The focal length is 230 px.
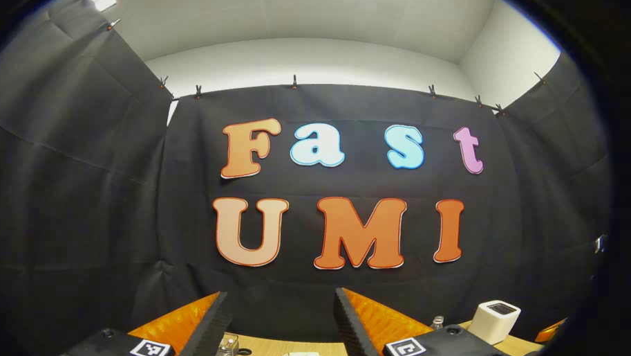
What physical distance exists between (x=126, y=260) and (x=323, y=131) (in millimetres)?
994

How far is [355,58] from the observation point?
1.684 meters

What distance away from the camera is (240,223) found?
0.816 meters

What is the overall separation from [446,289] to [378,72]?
1.772 meters

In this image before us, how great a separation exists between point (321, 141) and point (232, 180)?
424mm

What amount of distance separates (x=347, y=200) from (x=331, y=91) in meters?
0.640

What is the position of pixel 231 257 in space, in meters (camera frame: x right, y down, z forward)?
(-0.319, 0.355, 0.765)

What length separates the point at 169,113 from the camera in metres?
0.991

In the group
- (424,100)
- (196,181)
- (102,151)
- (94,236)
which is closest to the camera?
(94,236)

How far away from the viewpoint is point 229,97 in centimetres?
105.9

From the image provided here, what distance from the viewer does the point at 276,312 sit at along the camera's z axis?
69.3 cm

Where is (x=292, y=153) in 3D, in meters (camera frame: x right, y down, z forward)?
(-0.097, -0.118, 0.919)

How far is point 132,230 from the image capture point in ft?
1.939

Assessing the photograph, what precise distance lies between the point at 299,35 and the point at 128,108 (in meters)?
1.888

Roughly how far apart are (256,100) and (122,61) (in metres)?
0.718

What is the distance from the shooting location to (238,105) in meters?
1.034

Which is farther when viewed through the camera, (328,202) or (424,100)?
(424,100)

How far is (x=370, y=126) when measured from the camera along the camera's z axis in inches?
37.91

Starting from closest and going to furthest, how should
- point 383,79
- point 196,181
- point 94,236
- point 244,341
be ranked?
point 94,236, point 244,341, point 196,181, point 383,79

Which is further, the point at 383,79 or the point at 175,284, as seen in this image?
the point at 383,79

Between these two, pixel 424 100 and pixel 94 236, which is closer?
pixel 94 236

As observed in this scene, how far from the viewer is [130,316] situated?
0.417 m

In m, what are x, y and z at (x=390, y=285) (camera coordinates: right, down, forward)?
(0.303, 0.447, 0.719)
